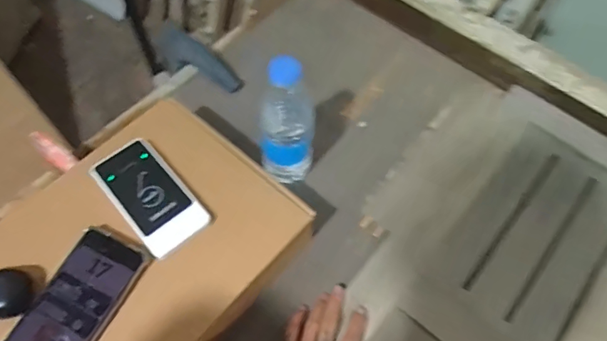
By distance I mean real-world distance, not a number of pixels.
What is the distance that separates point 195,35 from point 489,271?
150.8 centimetres

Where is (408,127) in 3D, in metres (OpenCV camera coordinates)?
(0.158, -0.065, 0.688)

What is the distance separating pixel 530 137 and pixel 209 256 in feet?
1.607

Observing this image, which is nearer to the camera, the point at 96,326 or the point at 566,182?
the point at 96,326

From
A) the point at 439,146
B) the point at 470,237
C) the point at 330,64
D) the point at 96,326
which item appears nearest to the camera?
the point at 96,326

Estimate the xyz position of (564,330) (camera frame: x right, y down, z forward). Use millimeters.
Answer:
(309, 190, 545)

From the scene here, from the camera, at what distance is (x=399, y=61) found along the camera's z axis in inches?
29.91

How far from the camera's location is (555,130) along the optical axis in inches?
26.72

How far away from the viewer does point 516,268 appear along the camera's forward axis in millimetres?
581

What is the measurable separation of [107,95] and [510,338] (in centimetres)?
140.7

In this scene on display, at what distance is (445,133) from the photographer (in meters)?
0.679

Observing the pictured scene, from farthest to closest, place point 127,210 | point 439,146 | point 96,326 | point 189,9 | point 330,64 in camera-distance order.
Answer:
point 189,9
point 330,64
point 439,146
point 127,210
point 96,326

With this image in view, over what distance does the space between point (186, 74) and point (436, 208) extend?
42.3 cm

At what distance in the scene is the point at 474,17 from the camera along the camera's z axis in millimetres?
792

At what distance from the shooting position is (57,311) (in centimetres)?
45.1

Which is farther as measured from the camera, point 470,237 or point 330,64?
point 330,64

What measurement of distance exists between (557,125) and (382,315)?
39.8 cm

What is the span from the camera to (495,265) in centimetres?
58.2

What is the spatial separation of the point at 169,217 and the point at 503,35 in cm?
60.6

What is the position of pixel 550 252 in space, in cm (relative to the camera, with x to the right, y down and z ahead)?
(32.0, 10.7, 59.6)

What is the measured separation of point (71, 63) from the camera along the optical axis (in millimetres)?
1542

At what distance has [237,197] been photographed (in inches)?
21.19
